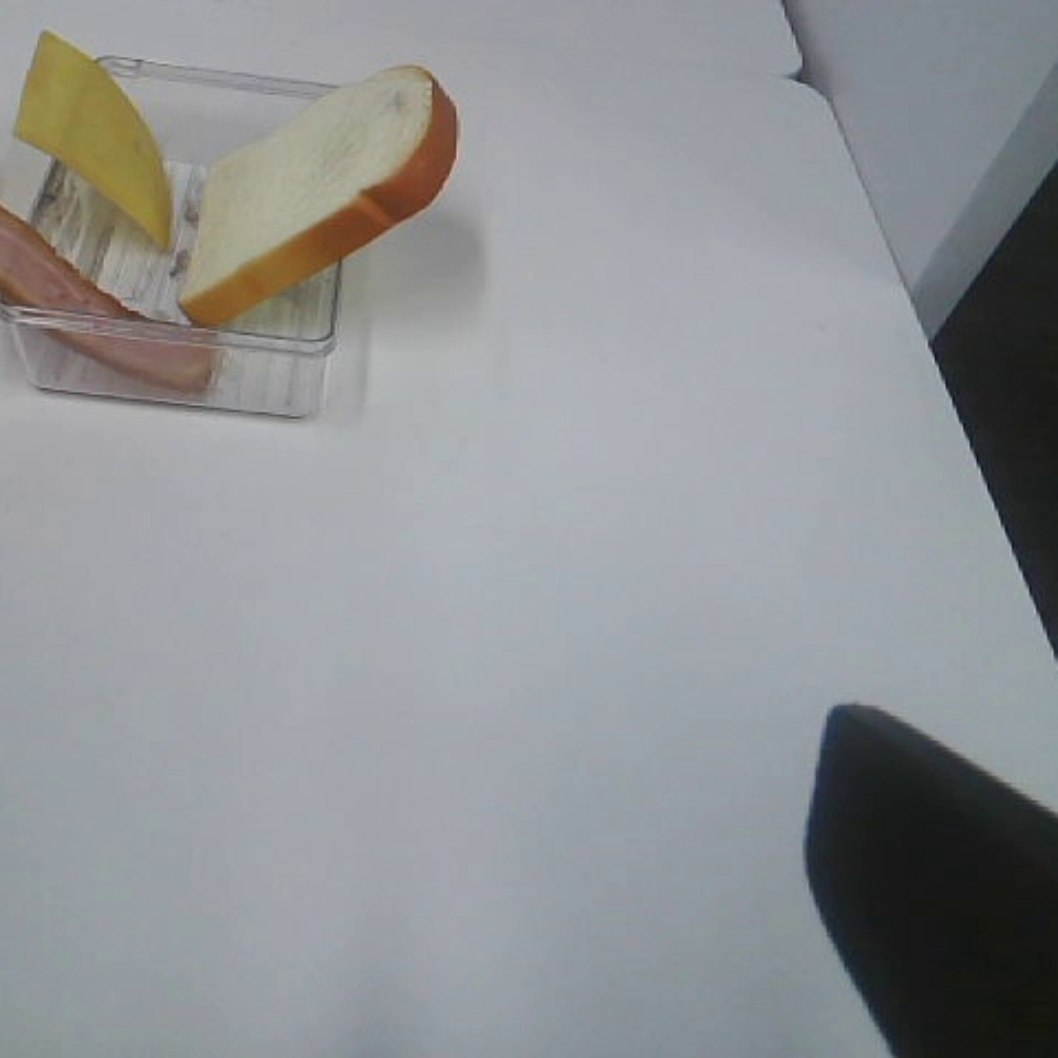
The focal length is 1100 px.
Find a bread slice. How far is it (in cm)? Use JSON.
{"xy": [366, 155], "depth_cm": 44.5}
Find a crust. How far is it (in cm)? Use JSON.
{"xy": [386, 203], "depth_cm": 42.9}
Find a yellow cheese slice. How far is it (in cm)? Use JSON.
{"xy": [78, 115], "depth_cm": 49.1}
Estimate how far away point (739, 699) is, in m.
0.39
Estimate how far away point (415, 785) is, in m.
0.36
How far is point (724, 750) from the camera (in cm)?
37.8
